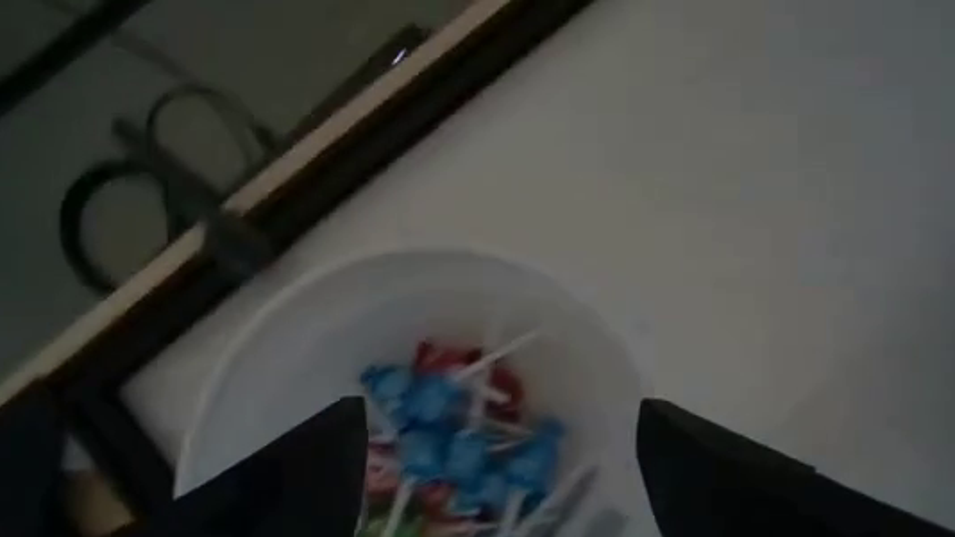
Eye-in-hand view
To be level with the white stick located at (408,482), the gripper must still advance 12.1 centimetres.
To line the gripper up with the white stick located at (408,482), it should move 3.3 centimetres left and 9.7 centimetres down.
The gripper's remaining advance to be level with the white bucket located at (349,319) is 9.5 centimetres.
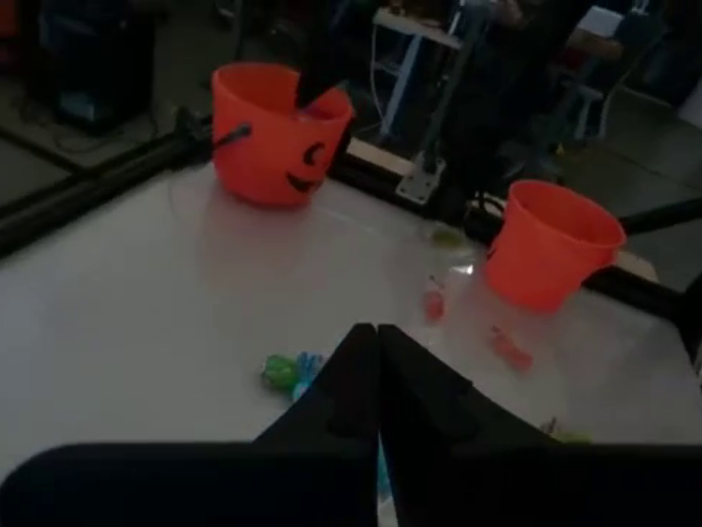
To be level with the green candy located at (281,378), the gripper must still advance 24.4 centimetres.
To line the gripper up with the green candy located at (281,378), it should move 5.8 centimetres left and 16.6 centimetres down.
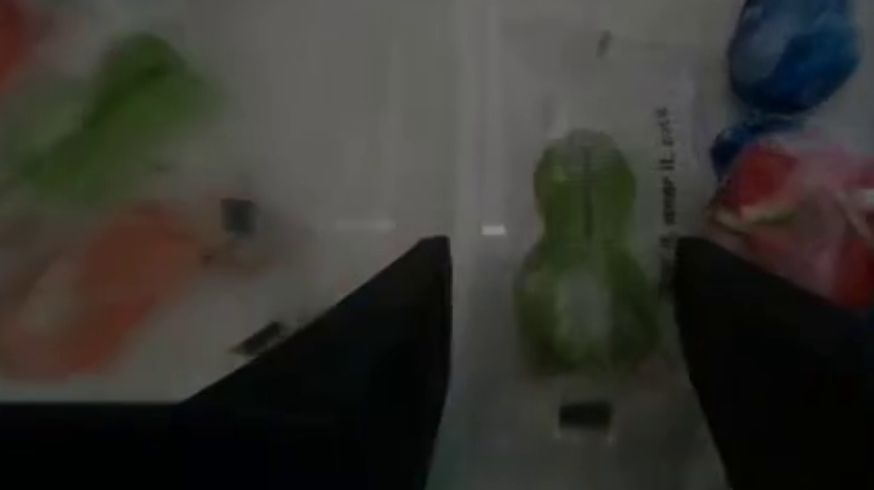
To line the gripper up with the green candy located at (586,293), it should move 0.3 centimetres right and 0.7 centimetres down.
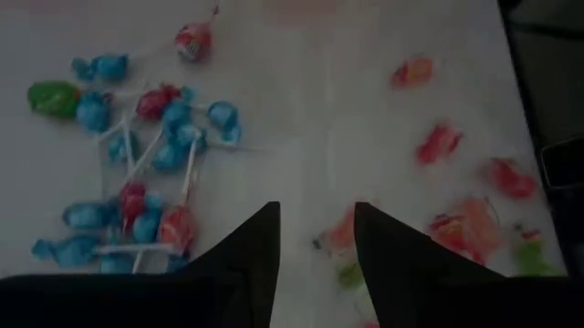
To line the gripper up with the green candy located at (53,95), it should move 18.7 centimetres left and 3.1 centimetres up.
